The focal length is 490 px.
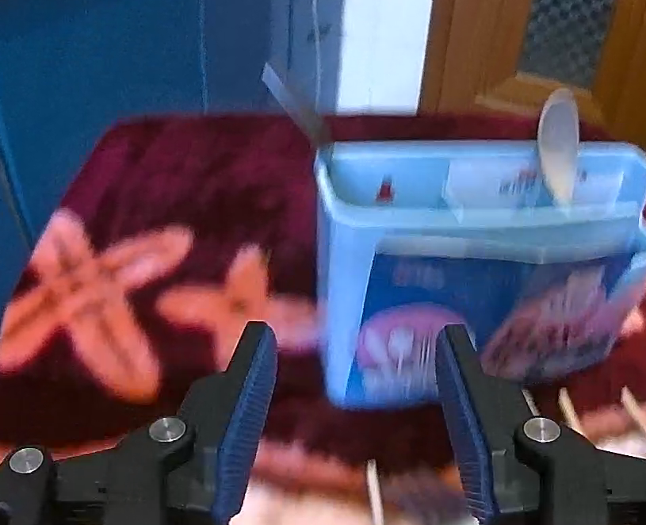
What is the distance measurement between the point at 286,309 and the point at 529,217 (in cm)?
15.9

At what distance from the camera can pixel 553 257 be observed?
6.95 inches

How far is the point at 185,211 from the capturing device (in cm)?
36.0

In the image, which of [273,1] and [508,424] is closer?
[508,424]

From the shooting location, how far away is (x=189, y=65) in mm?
851

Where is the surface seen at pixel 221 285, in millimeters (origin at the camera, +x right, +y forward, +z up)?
(-64, 307, -15)

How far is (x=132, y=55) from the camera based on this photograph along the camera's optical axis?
27.46 inches

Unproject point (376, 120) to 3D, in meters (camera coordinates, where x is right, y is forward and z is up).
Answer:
(0.054, 0.489, 0.146)

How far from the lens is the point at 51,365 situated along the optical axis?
0.851ft

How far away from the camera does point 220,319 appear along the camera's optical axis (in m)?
0.288

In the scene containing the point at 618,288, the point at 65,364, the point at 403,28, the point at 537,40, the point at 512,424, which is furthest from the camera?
the point at 403,28

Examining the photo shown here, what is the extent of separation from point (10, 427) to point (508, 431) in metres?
0.259

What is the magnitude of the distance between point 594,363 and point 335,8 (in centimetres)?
140.8

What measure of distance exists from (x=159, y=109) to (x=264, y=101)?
0.411 m

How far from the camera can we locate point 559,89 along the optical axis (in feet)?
4.411

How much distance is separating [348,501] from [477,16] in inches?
57.67

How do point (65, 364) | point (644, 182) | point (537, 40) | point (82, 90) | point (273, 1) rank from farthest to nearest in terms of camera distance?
point (537, 40), point (273, 1), point (82, 90), point (65, 364), point (644, 182)

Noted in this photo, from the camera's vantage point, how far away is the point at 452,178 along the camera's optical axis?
24.2cm

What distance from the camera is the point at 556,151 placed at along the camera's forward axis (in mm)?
230

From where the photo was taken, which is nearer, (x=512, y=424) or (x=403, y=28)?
(x=512, y=424)

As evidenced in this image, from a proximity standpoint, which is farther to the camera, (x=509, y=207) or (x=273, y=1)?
(x=273, y=1)

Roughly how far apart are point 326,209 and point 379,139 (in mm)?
293

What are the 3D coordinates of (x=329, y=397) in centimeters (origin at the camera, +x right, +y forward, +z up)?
(0.3, 25.7, -7.3)
